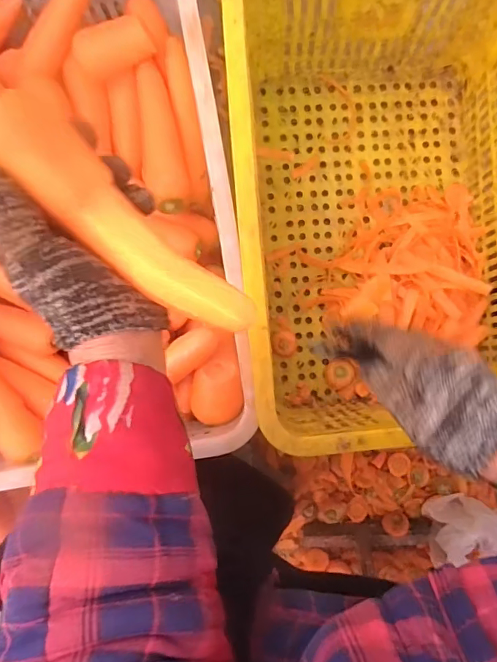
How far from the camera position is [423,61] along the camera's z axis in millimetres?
708

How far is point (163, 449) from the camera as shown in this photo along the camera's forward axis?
272 millimetres

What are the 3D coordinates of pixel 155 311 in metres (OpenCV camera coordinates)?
(-0.054, -0.010, 0.296)

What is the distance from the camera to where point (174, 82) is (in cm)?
55.4

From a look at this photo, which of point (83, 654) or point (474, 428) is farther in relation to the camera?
point (474, 428)

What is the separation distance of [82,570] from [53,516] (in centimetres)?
3.2

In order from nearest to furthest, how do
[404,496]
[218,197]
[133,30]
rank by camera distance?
[218,197], [133,30], [404,496]

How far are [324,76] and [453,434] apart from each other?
647mm

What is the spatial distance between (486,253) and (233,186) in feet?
1.415

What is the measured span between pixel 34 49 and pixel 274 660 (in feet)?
2.040

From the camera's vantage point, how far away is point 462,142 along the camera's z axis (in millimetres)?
739

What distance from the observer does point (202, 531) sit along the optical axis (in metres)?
0.277

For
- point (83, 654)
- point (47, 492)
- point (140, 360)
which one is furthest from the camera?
point (140, 360)

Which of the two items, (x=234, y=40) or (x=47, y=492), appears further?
(x=234, y=40)

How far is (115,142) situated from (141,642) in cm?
50.8

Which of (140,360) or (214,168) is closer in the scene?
(140,360)

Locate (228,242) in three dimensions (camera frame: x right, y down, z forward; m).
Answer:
(-0.015, -0.080, 0.459)

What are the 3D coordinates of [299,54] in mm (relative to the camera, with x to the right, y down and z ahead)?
(76, -379, 700)

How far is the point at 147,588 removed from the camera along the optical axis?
241 millimetres

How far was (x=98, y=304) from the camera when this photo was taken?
0.883 feet

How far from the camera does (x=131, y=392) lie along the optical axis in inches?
10.66

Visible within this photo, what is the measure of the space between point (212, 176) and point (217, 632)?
378mm

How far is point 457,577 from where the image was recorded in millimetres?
240
